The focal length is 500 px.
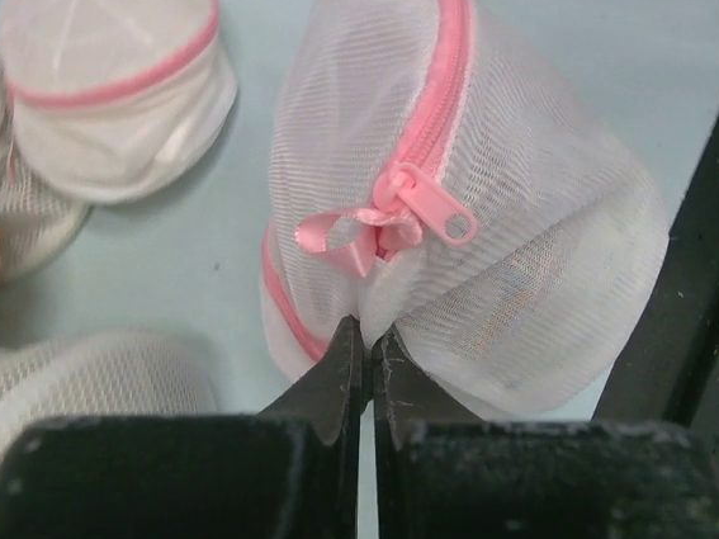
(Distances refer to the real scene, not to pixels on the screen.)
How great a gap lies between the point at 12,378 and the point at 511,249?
239 mm

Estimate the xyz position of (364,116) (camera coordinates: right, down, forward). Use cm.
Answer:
(0.1, -4.0, 12.8)

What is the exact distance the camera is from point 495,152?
0.390ft

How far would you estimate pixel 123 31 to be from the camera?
0.316 meters

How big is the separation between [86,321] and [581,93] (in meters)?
0.367

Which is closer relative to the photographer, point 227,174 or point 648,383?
point 648,383

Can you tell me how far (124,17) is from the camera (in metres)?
0.319

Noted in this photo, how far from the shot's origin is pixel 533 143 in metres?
0.129

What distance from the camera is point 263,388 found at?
1.000 feet

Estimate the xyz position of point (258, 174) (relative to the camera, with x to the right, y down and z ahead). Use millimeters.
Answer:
(-71, -67, 351)

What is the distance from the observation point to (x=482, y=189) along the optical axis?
0.119m

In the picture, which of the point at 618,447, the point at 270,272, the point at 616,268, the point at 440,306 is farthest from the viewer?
the point at 270,272

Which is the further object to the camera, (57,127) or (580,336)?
(57,127)

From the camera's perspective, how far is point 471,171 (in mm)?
115

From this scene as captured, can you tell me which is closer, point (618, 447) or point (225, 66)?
point (618, 447)

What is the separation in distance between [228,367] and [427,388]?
24.7 centimetres

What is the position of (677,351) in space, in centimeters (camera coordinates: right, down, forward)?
(16.6, 4.3, 25.1)

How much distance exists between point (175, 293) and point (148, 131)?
108 mm

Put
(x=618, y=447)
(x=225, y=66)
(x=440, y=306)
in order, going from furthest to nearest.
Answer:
(x=225, y=66) → (x=440, y=306) → (x=618, y=447)

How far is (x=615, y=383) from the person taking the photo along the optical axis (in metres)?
0.255

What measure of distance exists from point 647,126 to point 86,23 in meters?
0.352

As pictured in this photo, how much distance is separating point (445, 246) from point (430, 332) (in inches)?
1.40

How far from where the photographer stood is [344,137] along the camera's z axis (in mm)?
134
